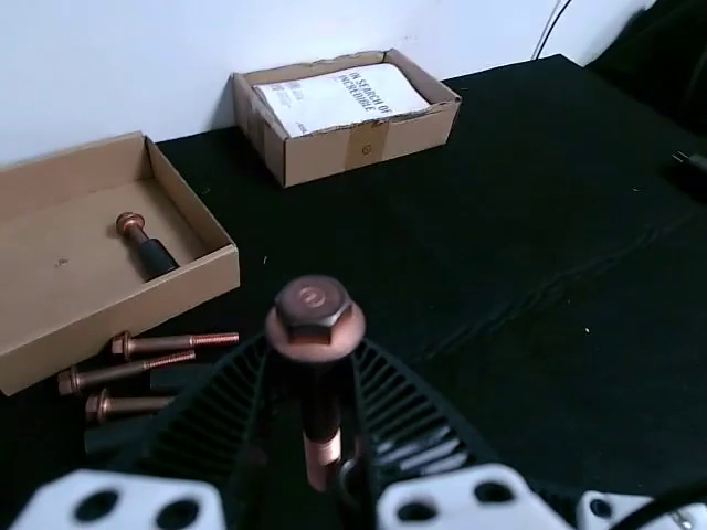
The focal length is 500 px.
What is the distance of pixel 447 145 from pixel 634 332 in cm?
23.5

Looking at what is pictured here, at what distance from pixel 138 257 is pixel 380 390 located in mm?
287

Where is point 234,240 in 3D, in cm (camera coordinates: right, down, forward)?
(-8.7, -1.8, 36.6)

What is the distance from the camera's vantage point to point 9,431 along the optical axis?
0.263 meters

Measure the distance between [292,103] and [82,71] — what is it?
15.8cm

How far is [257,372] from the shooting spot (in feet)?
0.348

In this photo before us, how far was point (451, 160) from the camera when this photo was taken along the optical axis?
0.468 metres

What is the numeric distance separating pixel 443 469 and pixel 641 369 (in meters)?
0.315

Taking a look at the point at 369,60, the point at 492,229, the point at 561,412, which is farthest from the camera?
the point at 369,60

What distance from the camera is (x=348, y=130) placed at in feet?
1.318

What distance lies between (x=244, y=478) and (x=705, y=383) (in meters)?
0.361

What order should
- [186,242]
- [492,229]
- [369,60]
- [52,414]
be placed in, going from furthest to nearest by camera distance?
[369,60], [492,229], [186,242], [52,414]

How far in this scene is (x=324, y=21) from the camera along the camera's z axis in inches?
17.37

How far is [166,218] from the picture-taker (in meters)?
0.368

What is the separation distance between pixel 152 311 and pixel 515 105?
17.29 inches

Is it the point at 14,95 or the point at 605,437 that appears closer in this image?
the point at 605,437

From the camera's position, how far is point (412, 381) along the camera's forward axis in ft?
0.334

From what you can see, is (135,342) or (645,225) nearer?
(135,342)

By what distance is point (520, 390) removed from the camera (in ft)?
1.041

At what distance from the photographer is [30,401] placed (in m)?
0.275

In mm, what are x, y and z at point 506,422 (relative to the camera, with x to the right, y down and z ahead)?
(93, 95, 302)

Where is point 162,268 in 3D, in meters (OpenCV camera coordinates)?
(-0.122, 0.003, 0.322)

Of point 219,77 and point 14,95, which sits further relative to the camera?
point 219,77
